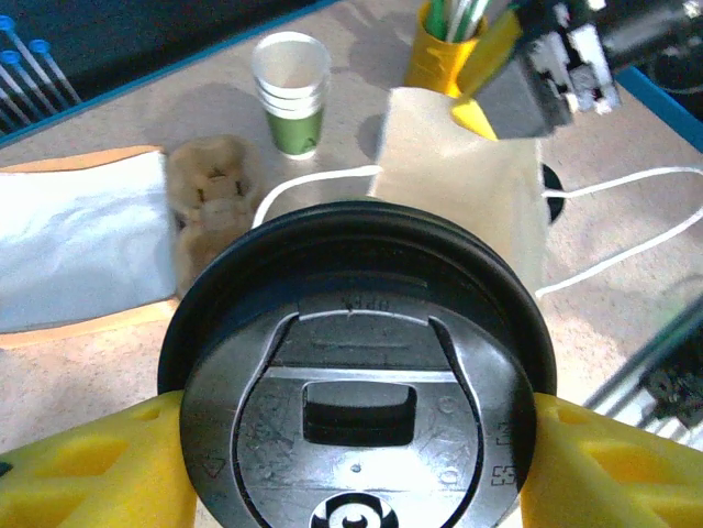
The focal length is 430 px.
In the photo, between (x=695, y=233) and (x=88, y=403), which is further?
(x=695, y=233)

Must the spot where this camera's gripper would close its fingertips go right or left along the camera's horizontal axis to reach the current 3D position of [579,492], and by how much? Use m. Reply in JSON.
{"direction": "right", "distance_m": 0.034}

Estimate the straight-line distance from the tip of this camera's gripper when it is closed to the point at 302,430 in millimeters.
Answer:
19

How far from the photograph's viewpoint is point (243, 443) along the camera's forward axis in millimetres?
78

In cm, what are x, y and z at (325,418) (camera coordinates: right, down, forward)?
(-0.5, 2.9, 7.9)

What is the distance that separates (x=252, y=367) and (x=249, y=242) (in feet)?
0.083

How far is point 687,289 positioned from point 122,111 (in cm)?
81.3

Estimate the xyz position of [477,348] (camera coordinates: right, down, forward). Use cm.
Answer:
(2.1, 1.4, 7.3)

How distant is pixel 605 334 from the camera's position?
0.522 meters

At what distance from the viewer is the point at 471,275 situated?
0.288 ft

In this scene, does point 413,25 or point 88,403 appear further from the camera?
point 413,25

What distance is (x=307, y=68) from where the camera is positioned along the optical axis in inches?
19.72

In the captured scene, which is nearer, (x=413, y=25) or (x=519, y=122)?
(x=519, y=122)

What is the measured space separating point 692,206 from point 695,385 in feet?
0.872

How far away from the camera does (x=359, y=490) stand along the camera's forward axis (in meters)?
0.081

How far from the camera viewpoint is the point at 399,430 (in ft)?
0.259

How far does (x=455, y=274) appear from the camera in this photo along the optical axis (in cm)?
8.5

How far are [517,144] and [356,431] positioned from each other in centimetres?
28.0

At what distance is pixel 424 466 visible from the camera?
0.260 ft

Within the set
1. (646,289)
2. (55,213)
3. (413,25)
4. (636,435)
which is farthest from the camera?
(413,25)

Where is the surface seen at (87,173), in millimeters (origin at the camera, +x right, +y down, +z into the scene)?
(-329, -112, 528)

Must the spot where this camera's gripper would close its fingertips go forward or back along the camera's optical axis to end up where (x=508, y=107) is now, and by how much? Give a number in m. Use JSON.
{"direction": "forward", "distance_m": 0.172}

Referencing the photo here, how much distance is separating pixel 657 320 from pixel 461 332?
593 millimetres

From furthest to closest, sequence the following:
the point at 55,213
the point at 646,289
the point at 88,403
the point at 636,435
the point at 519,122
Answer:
1. the point at 646,289
2. the point at 55,213
3. the point at 88,403
4. the point at 519,122
5. the point at 636,435

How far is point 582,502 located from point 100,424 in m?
0.081

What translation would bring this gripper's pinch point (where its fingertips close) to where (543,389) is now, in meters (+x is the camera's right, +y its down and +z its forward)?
(0.041, -0.006, 0.000)

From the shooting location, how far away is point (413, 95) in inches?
12.15
